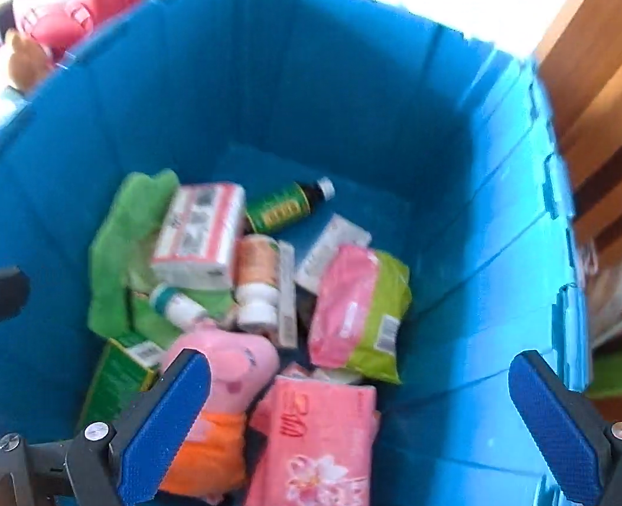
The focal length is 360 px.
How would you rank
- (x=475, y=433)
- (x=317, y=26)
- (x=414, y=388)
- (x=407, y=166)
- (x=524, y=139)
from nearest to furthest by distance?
(x=475, y=433), (x=524, y=139), (x=414, y=388), (x=317, y=26), (x=407, y=166)

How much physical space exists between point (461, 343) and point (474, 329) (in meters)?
0.02

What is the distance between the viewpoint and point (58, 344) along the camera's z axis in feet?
0.88

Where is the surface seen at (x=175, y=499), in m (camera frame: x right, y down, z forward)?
(-0.156, 0.261, 0.306)

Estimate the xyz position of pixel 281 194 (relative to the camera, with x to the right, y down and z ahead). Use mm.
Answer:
(-40, -76, 475)

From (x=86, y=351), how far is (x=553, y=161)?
0.46 metres

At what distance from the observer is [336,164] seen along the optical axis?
539 millimetres

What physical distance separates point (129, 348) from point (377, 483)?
26.5 centimetres

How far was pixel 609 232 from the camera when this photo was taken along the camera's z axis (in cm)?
60.7

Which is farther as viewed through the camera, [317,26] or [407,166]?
[407,166]

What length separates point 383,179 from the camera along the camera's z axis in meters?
0.54

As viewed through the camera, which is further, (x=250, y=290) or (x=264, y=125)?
(x=264, y=125)

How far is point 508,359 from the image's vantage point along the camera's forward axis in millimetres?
200

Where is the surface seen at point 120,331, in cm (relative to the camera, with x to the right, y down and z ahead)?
(-19.7, 7.9, 33.1)

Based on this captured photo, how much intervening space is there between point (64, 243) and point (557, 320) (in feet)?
1.19

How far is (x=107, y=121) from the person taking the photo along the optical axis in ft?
0.87

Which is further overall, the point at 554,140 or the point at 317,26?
the point at 317,26

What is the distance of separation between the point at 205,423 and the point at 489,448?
230 mm

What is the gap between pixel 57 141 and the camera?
21.7 centimetres

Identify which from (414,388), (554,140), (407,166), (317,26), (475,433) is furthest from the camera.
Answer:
(407,166)

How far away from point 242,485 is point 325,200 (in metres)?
0.39

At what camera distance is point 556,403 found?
70 mm

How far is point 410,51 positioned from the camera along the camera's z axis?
1.182ft
